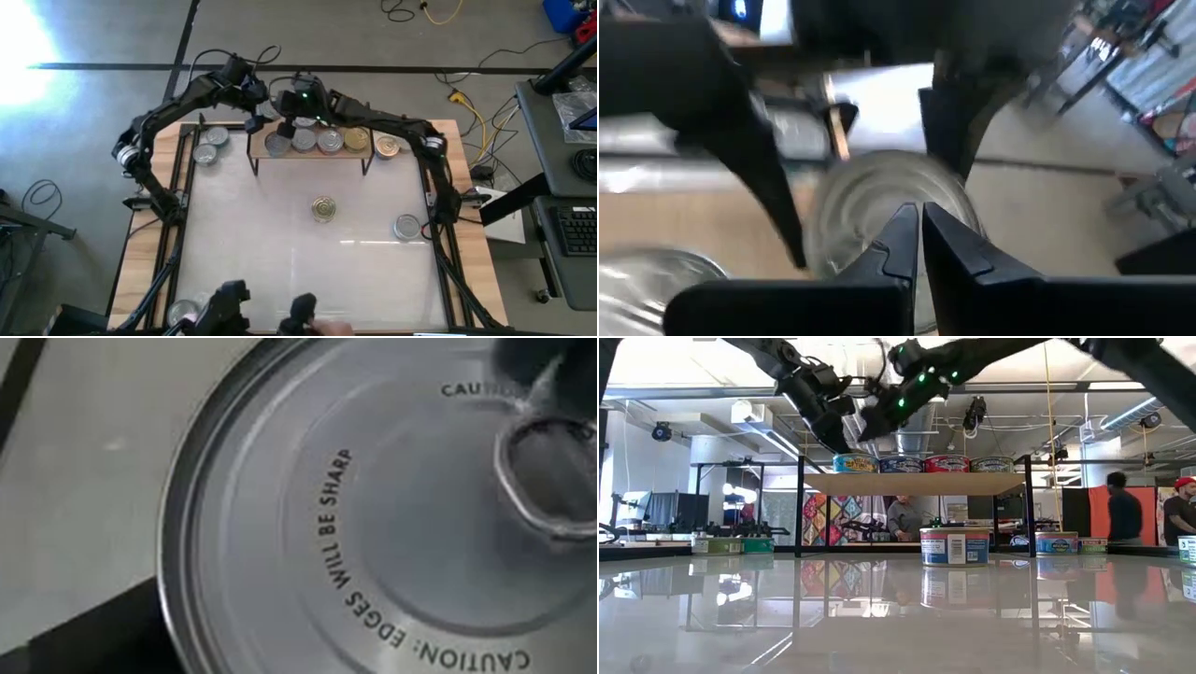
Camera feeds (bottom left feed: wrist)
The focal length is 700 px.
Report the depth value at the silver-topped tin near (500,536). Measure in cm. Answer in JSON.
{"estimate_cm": 8.2}

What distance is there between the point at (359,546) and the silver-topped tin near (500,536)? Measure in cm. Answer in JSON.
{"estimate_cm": 1.7}

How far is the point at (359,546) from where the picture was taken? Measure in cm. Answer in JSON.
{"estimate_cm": 8.6}

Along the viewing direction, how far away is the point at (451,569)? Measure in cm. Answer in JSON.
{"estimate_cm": 8.2}

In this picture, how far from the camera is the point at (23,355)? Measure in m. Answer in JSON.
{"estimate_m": 1.553}

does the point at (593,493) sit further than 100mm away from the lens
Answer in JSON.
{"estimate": false}

